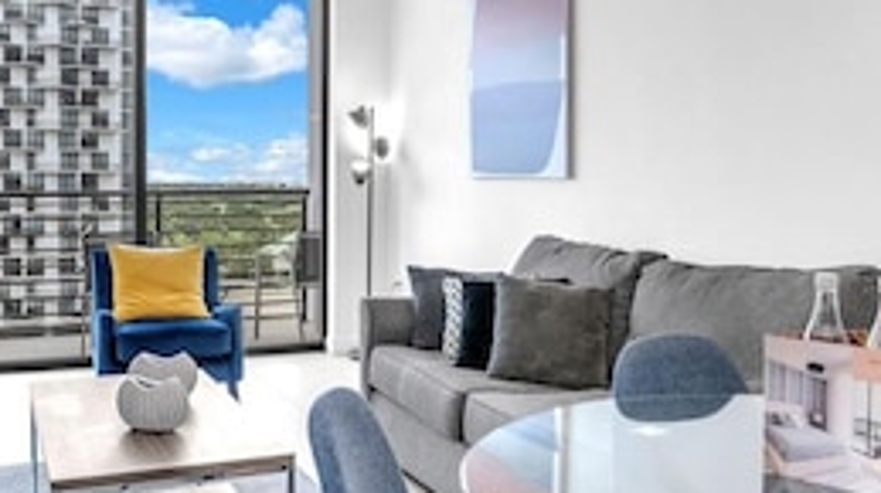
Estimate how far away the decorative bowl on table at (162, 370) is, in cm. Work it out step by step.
Edges: (131, 360), (198, 379)
Physical size: about 21.0 cm
Size in pixels = sqrt((198 - 131)^2 + (379 - 360)^2) = 70 px
Focal length: about 980 px
Distance from the camera = focal length * physical size / size in pixels = 980 * 21.0 / 70 = 294.0 cm
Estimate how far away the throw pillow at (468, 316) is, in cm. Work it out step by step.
Edges: (470, 275), (465, 368)
Physical size: about 36.7 cm
Size in pixels = sqrt((470 - 465)^2 + (368 - 275)^2) = 93 px
Distance from the camera = focal length * physical size / size in pixels = 980 * 36.7 / 93 = 386.7 cm
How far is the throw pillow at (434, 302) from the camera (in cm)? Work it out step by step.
Edges: (435, 266), (418, 349)
Physical size: about 36.8 cm
Size in pixels = sqrt((435 - 418)^2 + (349 - 266)^2) = 85 px
Distance from the camera = focal length * physical size / size in pixels = 980 * 36.8 / 85 = 424.3 cm
